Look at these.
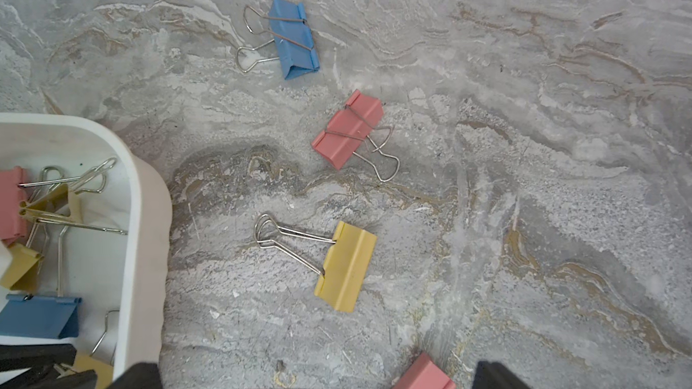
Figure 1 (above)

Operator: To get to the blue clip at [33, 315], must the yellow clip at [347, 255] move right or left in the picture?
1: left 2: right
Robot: 1
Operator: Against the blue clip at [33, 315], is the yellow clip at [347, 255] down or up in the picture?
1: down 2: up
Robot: 2
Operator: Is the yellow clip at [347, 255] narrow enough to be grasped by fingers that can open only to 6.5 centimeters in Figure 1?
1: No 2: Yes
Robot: 2
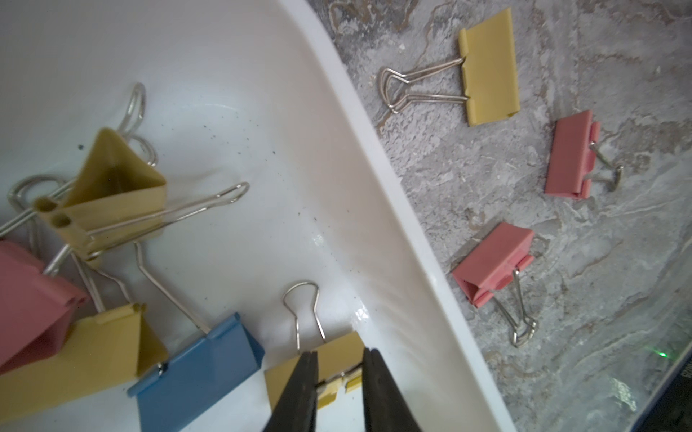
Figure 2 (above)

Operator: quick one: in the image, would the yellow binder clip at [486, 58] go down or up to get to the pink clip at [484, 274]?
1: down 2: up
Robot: 1
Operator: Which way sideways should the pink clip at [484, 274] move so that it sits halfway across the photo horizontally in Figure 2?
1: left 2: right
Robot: 1
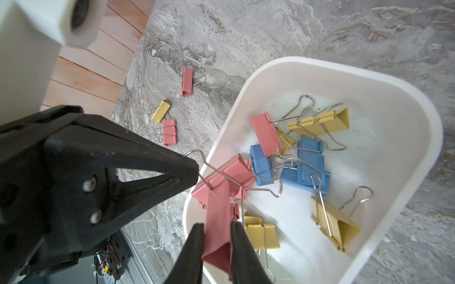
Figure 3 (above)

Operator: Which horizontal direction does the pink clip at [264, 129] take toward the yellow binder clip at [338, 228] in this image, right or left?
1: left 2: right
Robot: 2
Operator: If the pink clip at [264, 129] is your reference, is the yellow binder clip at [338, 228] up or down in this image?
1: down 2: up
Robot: 1
